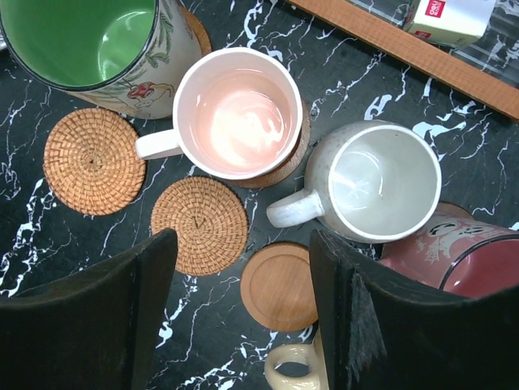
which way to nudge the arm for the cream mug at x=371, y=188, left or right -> right
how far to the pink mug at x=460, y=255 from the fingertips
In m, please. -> 0.131
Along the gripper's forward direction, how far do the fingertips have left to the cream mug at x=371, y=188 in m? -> 0.109
